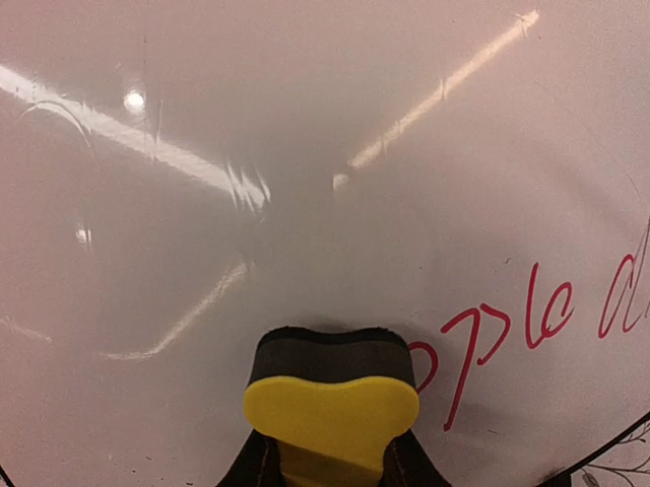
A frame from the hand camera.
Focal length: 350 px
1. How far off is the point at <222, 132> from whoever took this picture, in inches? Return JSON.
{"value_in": 3.6}
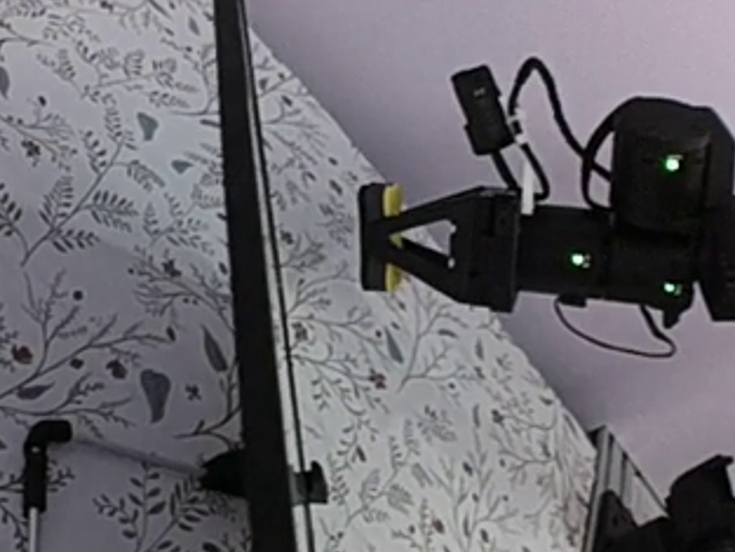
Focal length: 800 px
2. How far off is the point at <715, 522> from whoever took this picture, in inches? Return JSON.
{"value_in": 24.1}
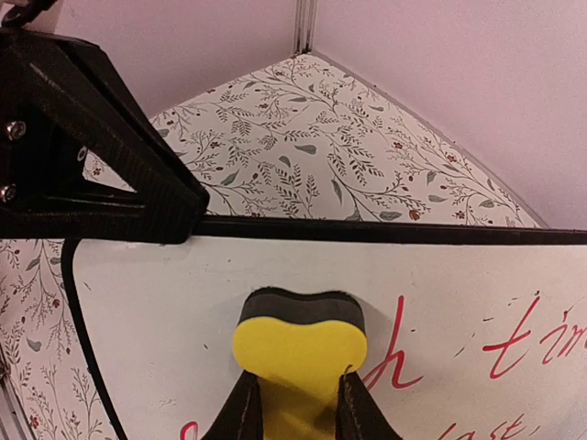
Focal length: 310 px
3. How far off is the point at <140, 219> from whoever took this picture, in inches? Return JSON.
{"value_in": 3.3}
